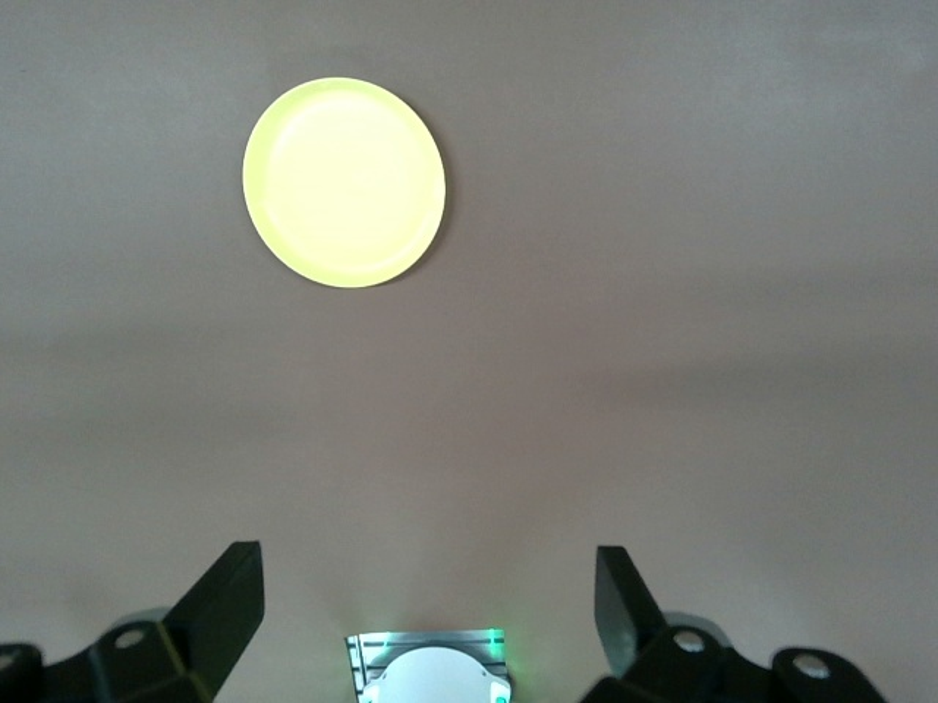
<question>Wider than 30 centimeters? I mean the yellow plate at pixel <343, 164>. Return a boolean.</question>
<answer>false</answer>
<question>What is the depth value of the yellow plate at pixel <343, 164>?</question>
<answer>Somewhere near 52.4 centimeters.</answer>
